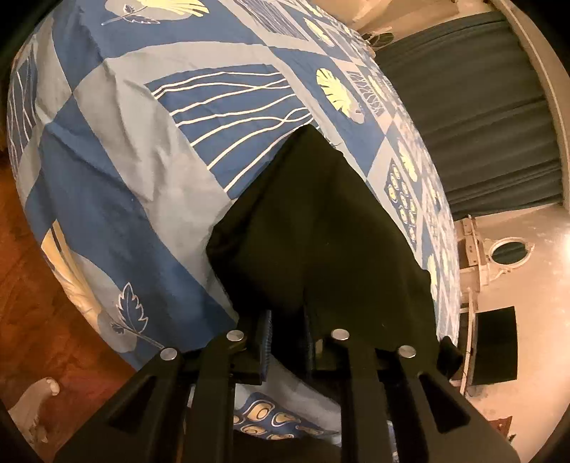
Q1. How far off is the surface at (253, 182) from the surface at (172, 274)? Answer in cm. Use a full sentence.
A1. The surface at (253, 182) lies at a distance from the surface at (172, 274) of about 7.2 cm.

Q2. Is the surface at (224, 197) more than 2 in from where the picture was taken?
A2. yep

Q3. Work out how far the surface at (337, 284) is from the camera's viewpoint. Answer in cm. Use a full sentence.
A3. The surface at (337, 284) has a depth from the camera of 14.5 cm.

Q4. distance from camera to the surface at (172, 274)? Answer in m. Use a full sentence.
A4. From where the picture was taken, the surface at (172, 274) is about 0.100 m away.

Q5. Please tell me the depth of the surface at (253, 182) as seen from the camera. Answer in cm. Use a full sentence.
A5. The depth of the surface at (253, 182) is 13.1 cm.

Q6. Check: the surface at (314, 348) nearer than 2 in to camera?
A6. nope

